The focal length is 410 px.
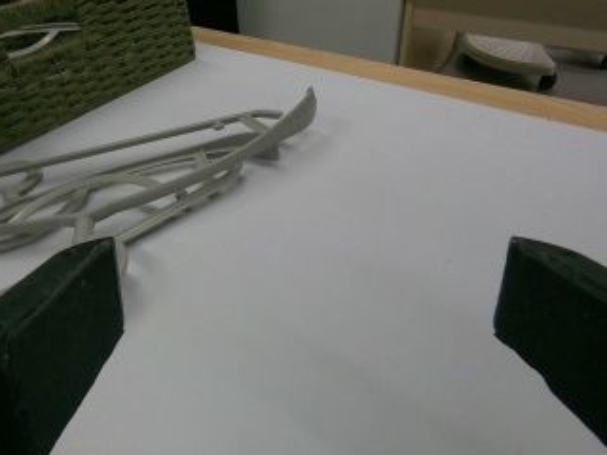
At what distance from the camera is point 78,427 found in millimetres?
201

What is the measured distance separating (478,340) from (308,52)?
46.6cm

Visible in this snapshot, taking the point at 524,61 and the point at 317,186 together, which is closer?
the point at 317,186

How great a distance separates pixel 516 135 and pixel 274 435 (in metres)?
0.334

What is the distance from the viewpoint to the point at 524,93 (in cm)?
47.7

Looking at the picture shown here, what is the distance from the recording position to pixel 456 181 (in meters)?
0.341

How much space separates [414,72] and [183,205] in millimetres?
351

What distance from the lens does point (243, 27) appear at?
1725 millimetres

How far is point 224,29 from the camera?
1522 millimetres

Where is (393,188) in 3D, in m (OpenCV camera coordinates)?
(0.071, -0.031, 0.337)

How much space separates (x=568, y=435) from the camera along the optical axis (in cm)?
20.0

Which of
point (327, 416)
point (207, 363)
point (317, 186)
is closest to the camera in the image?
point (327, 416)

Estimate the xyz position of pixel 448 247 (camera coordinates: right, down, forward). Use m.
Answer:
(0.098, 0.014, 0.289)

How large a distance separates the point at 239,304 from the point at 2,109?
32.6cm

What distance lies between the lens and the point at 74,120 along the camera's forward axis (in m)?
0.441

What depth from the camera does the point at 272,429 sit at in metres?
0.202

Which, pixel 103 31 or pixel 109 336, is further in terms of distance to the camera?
pixel 103 31
